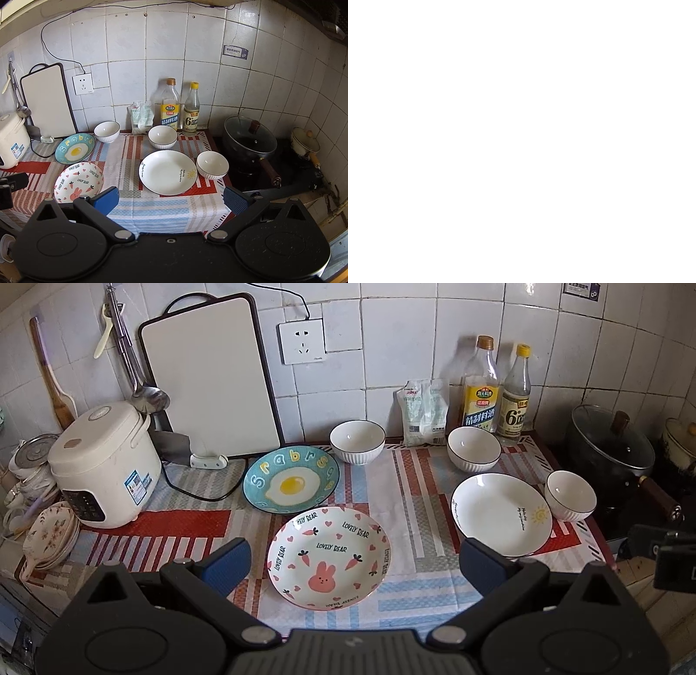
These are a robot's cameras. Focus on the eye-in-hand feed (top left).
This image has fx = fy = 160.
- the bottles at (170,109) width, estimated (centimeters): 7.3
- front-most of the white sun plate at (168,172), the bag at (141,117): white sun plate
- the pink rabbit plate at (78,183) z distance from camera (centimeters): 51.6
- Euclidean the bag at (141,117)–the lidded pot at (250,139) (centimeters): 47.0
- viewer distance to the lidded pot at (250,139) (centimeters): 59.3
